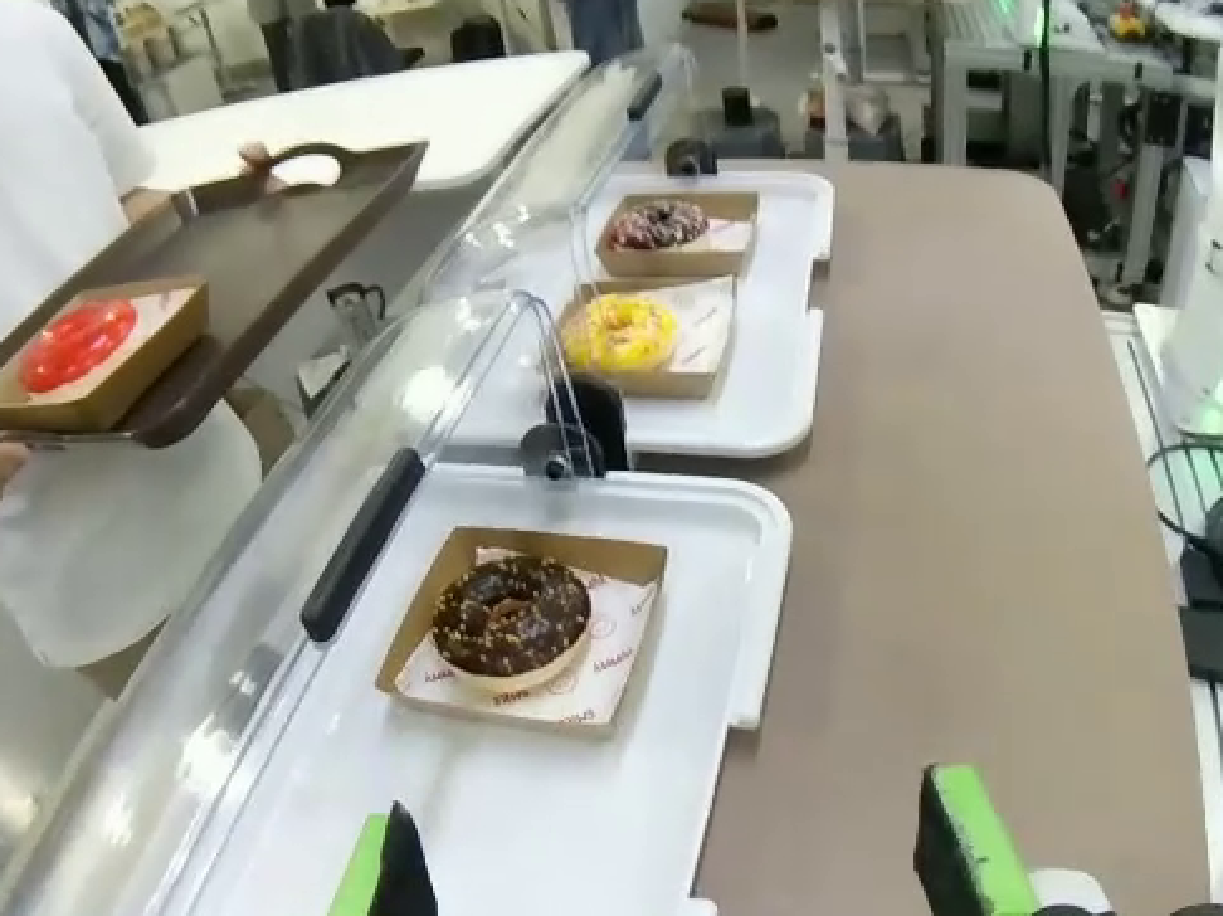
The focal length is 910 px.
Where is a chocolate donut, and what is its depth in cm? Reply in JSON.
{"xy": [517, 617], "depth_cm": 52.0}
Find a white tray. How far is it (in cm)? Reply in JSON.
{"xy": [559, 839], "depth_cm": 44.6}
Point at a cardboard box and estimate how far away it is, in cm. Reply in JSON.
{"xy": [723, 205], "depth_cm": 87.9}
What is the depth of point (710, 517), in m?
0.578
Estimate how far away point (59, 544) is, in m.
0.736
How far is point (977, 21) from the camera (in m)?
2.091
